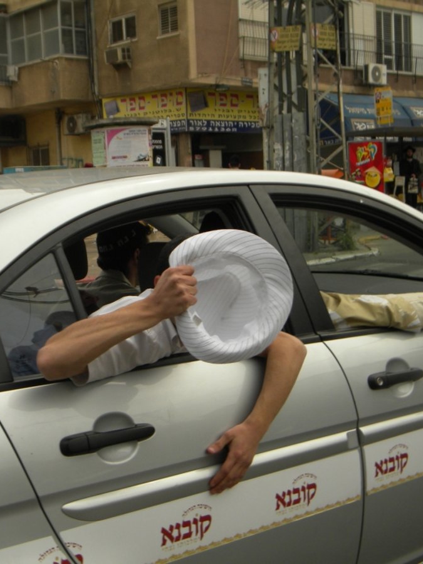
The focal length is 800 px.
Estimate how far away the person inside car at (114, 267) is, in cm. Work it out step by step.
Edge pixels: (149, 225), (87, 313)
Real span ~ 38.9 cm
Span in pixels = sqrt((149 - 87)**2 + (313 - 225)**2) = 108 px
Depth = focal length * real span / span in pixels = 800 * 38.9 / 108 = 288.1 cm
